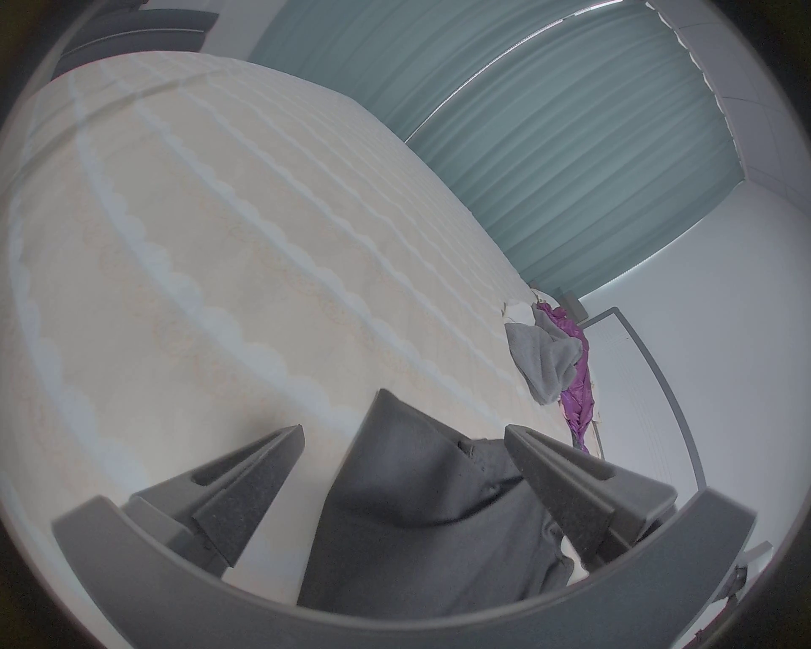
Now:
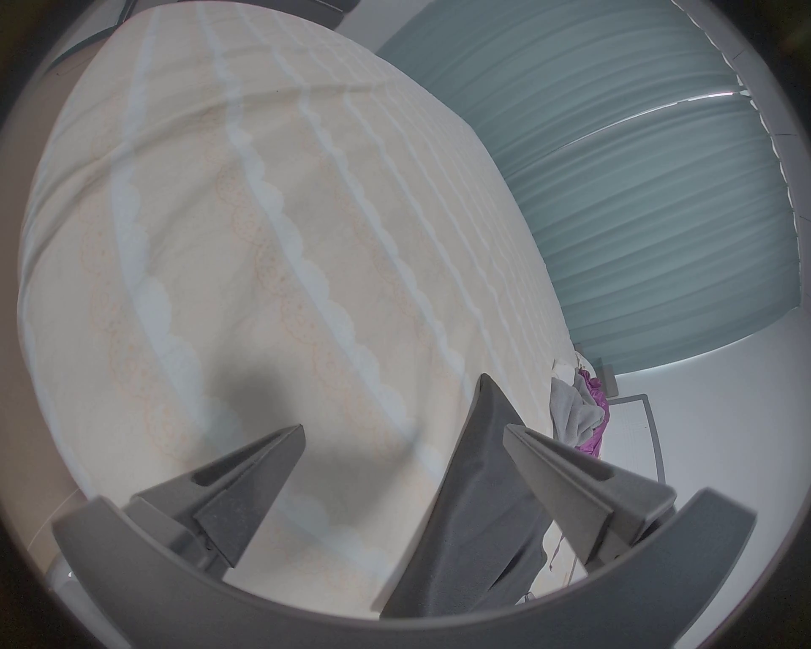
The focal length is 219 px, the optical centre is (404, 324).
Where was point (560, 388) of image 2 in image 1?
[518, 332]
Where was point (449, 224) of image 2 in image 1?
[269, 175]
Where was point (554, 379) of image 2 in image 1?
[508, 325]
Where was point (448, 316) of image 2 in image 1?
[241, 290]
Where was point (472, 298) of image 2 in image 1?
[309, 252]
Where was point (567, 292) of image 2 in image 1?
[503, 235]
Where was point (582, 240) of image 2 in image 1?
[502, 178]
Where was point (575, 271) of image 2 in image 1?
[505, 211]
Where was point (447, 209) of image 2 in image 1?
[268, 161]
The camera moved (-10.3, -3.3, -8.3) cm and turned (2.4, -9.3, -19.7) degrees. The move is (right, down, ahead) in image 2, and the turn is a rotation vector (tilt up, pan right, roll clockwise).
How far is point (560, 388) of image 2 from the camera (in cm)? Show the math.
Match in image 1: (518, 332)
Lens distortion: too large to triangulate
Estimated depth ≈ 41.7 cm
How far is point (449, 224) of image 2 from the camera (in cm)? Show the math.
Match in image 1: (269, 175)
Lens distortion: too large to triangulate
Estimated depth ≈ 26.2 cm
